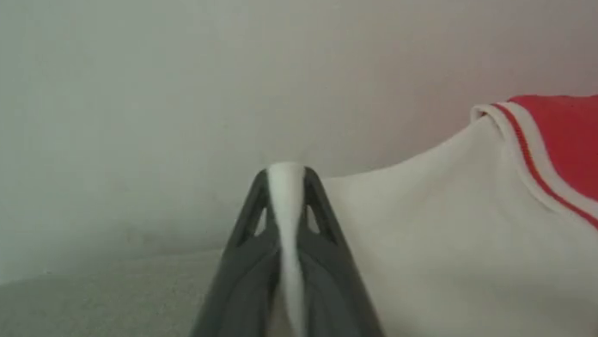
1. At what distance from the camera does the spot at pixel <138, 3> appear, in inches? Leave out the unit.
11.2
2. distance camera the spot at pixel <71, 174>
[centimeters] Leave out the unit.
40.0
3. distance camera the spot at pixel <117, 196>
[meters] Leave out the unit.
0.420
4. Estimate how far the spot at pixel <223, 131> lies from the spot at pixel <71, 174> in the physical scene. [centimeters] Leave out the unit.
15.8
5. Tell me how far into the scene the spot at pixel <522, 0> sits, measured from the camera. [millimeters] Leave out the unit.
277
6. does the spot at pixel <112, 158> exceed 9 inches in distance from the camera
Yep.
